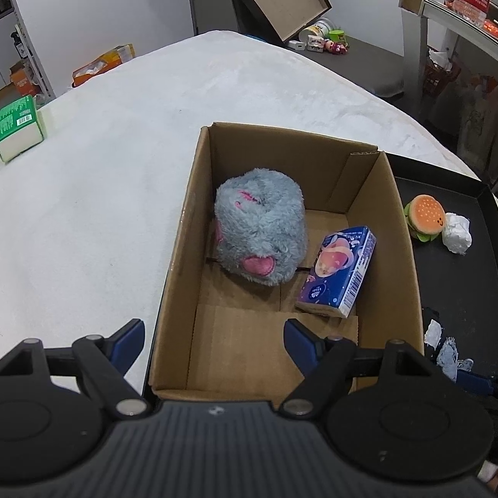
Q1. With the photo rotated by one half turn, is the green pack at x=17, y=130 to the right or left of the grey plush at x=261, y=229?
A1. Right.

Q2. After the wrist spins the camera half a turn around its viewing axis, where would the green pack at x=17, y=130 be relative to the blue tissue pack at x=338, y=268: left or right?
A2. Right.

Q3. Is the claim 'the blue tissue pack at x=338, y=268 is not on the right side of the photo' correct?
A3. No.

Q4. If the cardboard box at x=406, y=245 were pushed directly toward the centre of the photo, which way would it move in the image, left or right?
A4. Left.

Q5. Turned upside down by a half turn, would the image show the cardboard box at x=406, y=245 in its left half?
A5. Yes.

Q6. Cutting away the image from the top down, is the blue tissue pack at x=338, y=268 gone before the green pack at x=17, y=130?
A6. No.

